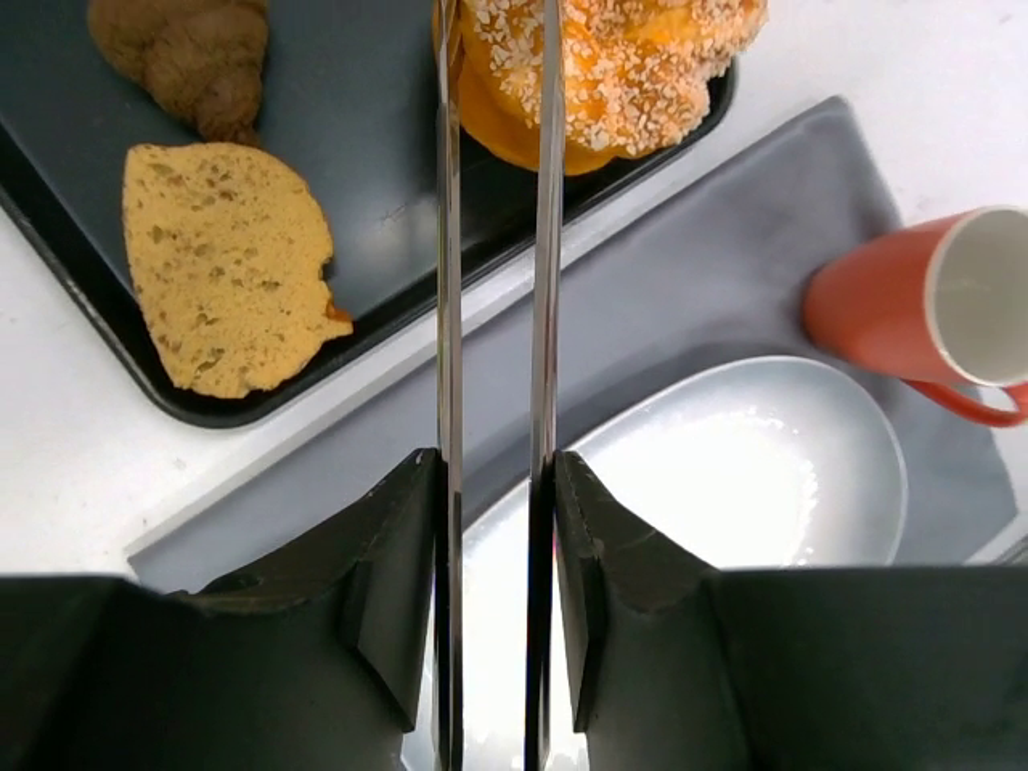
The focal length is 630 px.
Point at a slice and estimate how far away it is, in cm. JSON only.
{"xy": [227, 228], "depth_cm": 27.4}
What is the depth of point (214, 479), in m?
0.313
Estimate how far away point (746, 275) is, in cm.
35.8
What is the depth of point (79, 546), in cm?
30.3
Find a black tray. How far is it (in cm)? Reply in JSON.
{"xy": [347, 116], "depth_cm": 31.0}
